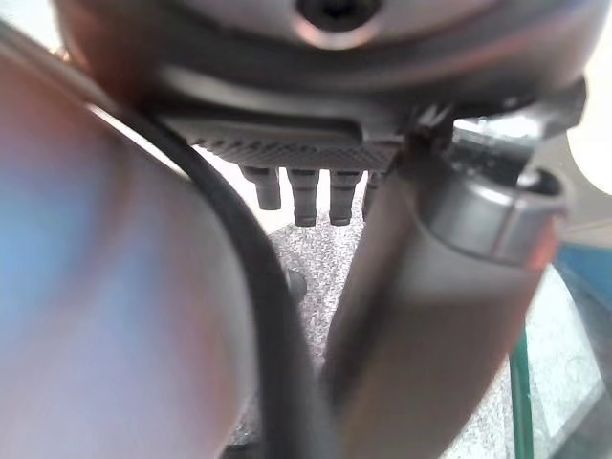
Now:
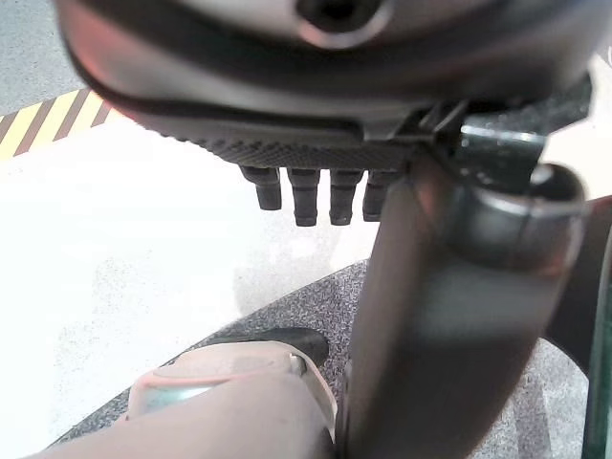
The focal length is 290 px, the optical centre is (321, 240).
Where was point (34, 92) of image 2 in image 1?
out of view
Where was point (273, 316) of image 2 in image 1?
hidden
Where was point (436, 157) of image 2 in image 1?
on the gripper
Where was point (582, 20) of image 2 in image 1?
on the gripper
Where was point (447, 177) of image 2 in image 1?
on the gripper
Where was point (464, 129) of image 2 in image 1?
moved
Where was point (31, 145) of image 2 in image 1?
out of view
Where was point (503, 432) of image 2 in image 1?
hidden
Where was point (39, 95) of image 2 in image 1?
out of view
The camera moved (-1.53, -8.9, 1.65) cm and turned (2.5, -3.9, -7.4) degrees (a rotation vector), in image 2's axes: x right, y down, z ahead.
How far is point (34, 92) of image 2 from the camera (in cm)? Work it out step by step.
Match in image 1: out of view, so can't triangulate
Depth by eye: about 53.1 cm
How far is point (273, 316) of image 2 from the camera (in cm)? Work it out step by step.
Match in image 1: hidden, so can't triangulate
Depth by eye: about 51.0 cm
